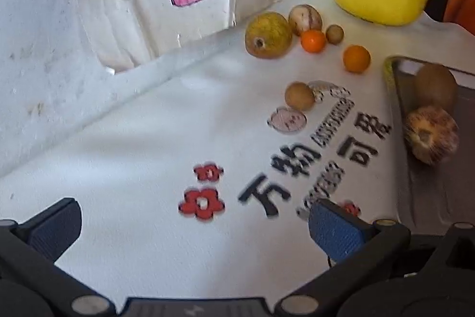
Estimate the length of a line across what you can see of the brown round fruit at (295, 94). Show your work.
Physical span ≈ 3.1 cm
Endpoints: (285, 91), (315, 101)
Apparent span = √((315 - 285)² + (101 - 91)²) = 32 px
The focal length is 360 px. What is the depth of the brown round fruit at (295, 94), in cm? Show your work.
Depth = focal length × physical span / apparent span = 360 × 3.1 / 32 = 34.9 cm
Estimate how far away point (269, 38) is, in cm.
38.6
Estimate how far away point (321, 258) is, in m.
0.207
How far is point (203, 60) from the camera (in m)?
0.410
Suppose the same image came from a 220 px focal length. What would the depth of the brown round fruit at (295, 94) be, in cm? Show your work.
Depth = focal length × physical span / apparent span = 220 × 3.1 / 32 = 21.3 cm
